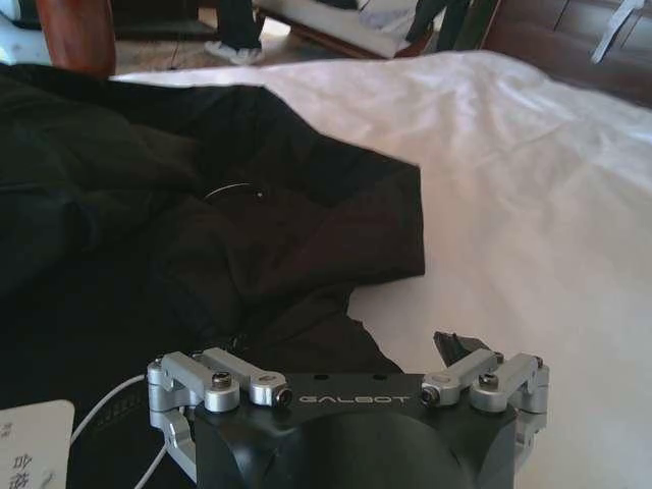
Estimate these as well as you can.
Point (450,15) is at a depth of 2.296 m.
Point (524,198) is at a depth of 0.450 m.
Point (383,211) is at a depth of 0.267 m.
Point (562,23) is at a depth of 2.252 m.
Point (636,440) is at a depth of 0.231 m.
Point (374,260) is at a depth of 0.245 m.
